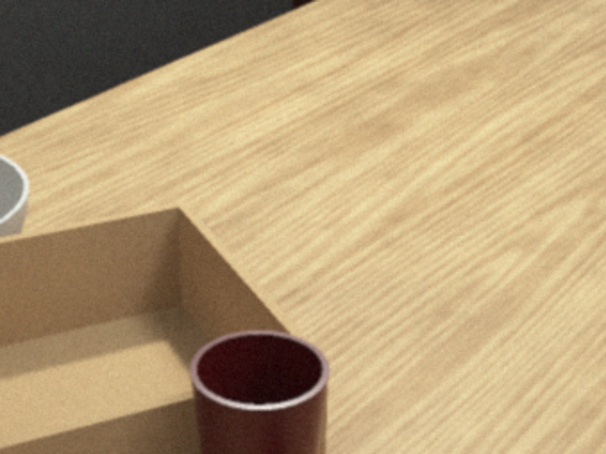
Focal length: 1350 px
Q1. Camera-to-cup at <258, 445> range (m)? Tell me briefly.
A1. Close to 0.619m.

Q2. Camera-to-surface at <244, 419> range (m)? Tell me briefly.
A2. Close to 0.611m.

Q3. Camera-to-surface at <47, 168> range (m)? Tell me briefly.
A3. Close to 1.066m.

